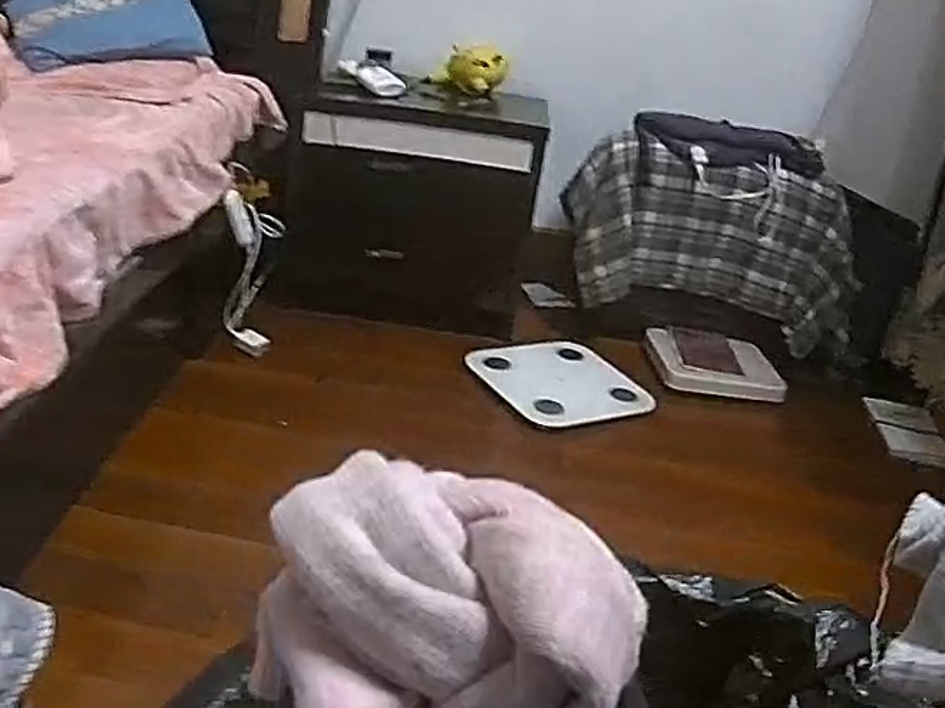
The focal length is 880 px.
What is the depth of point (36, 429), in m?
0.995
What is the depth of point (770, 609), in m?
0.352
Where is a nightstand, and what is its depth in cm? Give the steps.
Pixel: (412, 201)
Endpoints: (288, 181), (531, 220)
Size in pixels = sqrt((531 - 288)**2 + (220 - 181)**2) = 246 px
Physical size ~ 49.3 cm
Distance = focal length * physical size / size in pixels = 880 * 49.3 / 246 = 176.4 cm
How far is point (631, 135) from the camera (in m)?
1.758
